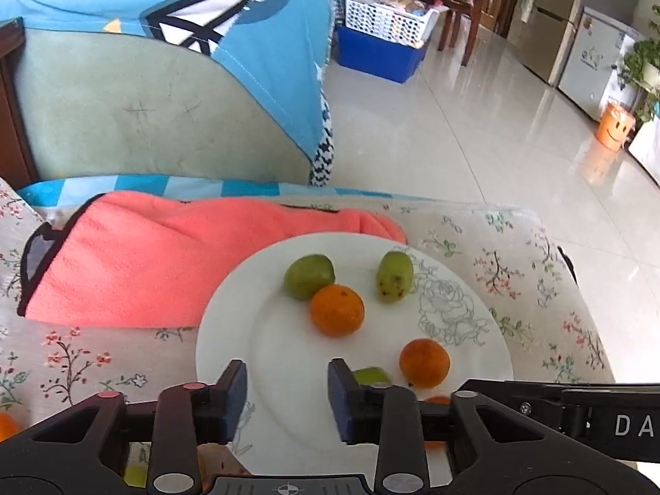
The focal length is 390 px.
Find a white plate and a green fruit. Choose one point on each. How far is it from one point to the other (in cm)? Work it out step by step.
White plate: pixel (287, 434), depth ≈ 20.0 cm
Green fruit: pixel (307, 275), depth ≈ 25.6 cm
Gap across the image ≈ 8.7 cm
Depth gap = 25.6 − 20.0 = 5.6 cm
Distance = √(gap across the image² + depth gap²) = √(8.7² + 5.6²) = 10.3 cm
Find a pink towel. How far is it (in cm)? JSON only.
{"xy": [136, 259], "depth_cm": 25.4}
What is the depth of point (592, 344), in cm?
26.9
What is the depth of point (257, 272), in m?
0.270
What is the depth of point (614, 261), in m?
0.915
